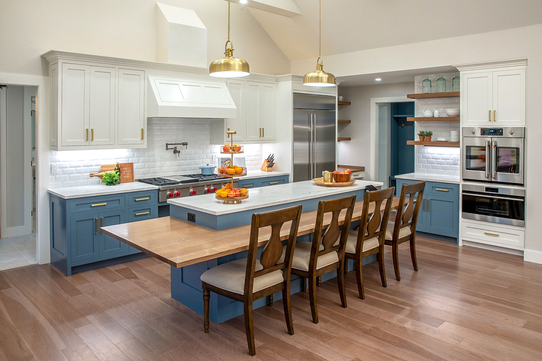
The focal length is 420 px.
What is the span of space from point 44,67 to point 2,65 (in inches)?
17.6

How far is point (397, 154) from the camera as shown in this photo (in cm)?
1024

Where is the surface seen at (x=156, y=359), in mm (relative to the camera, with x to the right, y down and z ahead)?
(-822, 1293, 3029)

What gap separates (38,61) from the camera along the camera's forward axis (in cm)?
510

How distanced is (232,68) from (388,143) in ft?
21.4

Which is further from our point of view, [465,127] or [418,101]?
[418,101]

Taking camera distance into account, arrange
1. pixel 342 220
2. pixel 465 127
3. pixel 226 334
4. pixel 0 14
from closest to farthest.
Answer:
1. pixel 226 334
2. pixel 342 220
3. pixel 0 14
4. pixel 465 127

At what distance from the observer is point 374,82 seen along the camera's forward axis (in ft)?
26.8

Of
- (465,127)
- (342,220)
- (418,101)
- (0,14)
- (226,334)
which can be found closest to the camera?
(226,334)

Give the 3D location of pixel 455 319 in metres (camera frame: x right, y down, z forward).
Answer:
(1.62, 1.22, 3.69)

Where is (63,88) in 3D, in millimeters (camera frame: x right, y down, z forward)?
(-2445, -1091, 4953)

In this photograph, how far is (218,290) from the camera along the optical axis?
3209mm

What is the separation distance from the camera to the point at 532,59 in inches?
209

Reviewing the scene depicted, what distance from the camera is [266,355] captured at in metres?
3.07

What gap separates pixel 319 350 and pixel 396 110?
822cm

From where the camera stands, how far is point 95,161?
18.4ft

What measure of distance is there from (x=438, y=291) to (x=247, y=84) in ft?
14.2

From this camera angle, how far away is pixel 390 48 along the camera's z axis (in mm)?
6672

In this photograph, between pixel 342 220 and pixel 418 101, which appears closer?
pixel 342 220

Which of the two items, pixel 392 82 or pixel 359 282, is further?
pixel 392 82

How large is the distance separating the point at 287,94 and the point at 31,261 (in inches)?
181

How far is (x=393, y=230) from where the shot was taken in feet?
15.3

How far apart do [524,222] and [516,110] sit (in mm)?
1467
